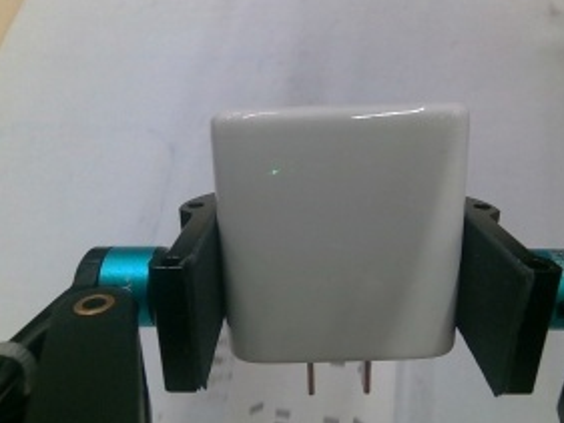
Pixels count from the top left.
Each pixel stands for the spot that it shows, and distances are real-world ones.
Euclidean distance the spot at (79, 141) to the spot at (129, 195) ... 7cm
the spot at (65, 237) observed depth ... 32cm
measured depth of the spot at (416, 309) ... 9cm
